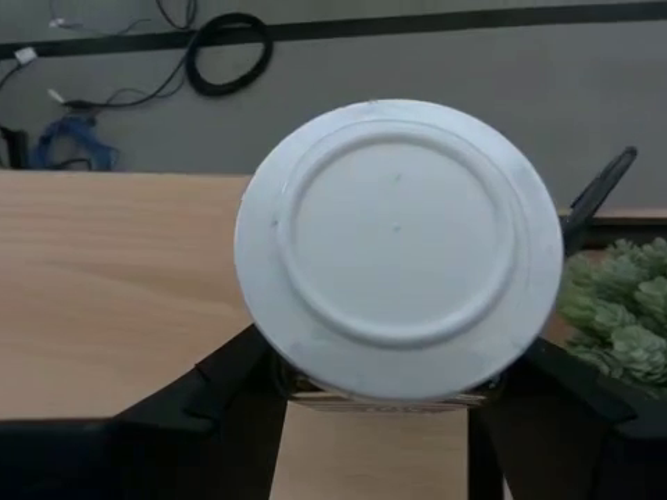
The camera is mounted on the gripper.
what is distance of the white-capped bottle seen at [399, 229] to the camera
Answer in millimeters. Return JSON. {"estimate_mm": 62}
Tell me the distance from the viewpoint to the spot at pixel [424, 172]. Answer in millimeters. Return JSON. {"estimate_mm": 65}
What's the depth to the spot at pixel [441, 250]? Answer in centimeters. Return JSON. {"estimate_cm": 6.2}
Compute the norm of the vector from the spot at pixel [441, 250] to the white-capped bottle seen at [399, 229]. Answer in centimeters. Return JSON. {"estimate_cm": 0.6}
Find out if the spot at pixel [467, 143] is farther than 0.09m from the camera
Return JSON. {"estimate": false}
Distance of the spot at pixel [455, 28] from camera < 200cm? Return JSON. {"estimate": true}
